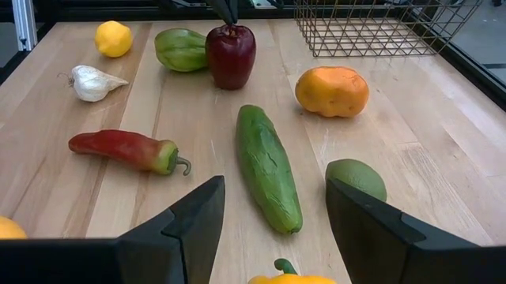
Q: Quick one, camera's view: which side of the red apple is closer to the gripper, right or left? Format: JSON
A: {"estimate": "right"}
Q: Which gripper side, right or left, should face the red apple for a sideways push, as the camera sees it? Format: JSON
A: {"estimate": "left"}
